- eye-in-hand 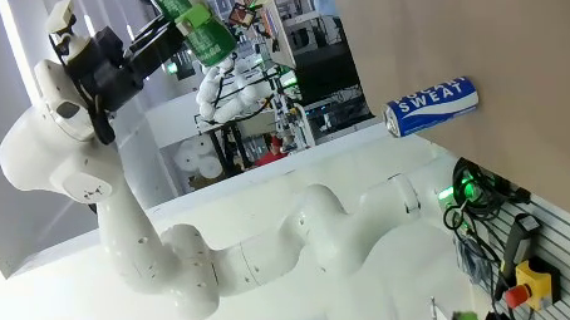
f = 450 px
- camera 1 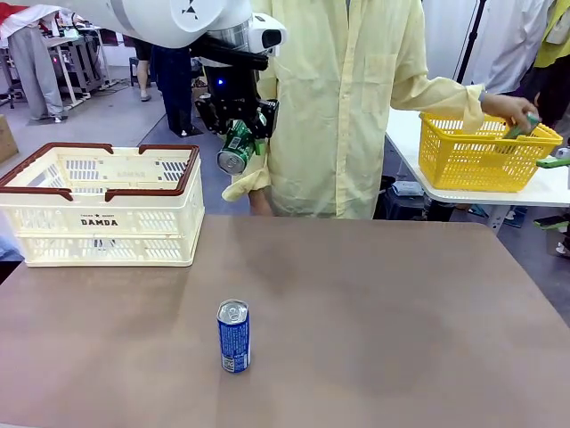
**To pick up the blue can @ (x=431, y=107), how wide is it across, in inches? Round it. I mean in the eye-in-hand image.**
Probably around 2 inches.

